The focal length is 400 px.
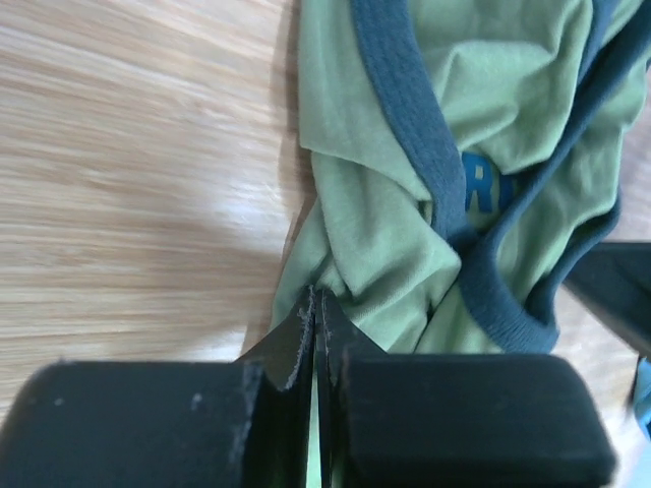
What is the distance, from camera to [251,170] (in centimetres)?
12.7

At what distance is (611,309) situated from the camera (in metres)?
0.211

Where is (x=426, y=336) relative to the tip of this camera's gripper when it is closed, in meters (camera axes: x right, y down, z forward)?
(0.046, 0.020, 0.019)

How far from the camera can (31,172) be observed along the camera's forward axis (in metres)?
0.097

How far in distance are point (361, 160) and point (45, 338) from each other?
4.15 inches

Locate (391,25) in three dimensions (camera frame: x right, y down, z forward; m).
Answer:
(0.020, -0.069, 0.123)

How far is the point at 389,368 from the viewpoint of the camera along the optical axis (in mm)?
34

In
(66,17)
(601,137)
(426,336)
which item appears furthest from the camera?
(601,137)

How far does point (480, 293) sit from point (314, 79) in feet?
0.337

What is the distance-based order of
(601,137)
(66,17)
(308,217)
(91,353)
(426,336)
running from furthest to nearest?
(601,137), (426,336), (308,217), (91,353), (66,17)

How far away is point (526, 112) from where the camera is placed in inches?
6.36

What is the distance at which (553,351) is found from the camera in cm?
28.7

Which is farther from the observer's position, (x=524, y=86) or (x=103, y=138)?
(x=524, y=86)

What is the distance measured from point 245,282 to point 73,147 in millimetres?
64

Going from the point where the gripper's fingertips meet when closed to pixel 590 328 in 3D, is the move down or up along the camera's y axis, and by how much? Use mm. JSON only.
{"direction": "down", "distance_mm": 47}

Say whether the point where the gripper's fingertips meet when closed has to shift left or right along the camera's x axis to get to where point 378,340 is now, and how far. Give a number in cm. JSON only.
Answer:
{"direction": "right", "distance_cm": 2.4}

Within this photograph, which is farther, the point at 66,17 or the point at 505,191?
the point at 505,191

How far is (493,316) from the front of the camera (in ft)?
0.523

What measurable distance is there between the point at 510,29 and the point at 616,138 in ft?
0.283

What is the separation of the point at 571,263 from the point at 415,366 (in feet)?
0.662

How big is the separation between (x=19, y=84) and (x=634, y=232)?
37.7cm

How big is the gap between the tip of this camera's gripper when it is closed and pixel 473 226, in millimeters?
73

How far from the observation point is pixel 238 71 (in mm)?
116

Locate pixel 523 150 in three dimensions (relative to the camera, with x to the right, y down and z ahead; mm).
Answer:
(82, -40, 165)

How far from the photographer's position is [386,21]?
0.123 m

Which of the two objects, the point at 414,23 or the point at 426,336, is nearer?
the point at 414,23

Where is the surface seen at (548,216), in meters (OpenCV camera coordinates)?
(0.106, -0.014, 0.188)
